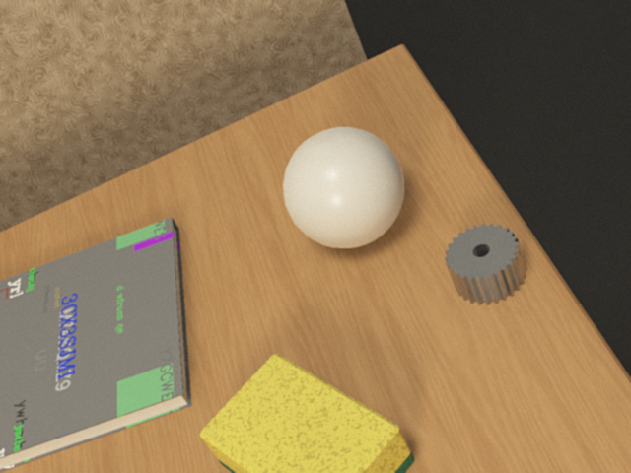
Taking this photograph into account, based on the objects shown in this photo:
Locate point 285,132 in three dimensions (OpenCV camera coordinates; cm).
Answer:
(-2.0, -6.8, 69.0)

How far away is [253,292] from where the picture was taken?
0.597 m

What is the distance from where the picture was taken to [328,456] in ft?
1.531

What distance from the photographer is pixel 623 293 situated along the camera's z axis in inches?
54.81

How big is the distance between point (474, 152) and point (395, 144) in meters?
0.053

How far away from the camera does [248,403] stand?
1.651ft

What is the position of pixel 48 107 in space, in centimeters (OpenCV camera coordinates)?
(-27.1, -13.1, 107.4)

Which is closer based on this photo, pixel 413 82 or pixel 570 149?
pixel 413 82

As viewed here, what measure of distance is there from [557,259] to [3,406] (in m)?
1.023

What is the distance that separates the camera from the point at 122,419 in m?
0.555

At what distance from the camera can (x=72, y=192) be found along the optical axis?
3.755 ft

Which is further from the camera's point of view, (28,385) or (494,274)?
(28,385)

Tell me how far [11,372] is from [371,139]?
24.4 centimetres

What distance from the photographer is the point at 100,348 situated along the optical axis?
1.940ft

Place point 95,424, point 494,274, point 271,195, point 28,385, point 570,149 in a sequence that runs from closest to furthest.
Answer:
1. point 494,274
2. point 95,424
3. point 28,385
4. point 271,195
5. point 570,149

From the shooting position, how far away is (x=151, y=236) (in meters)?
0.644

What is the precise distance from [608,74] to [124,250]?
1.238 meters
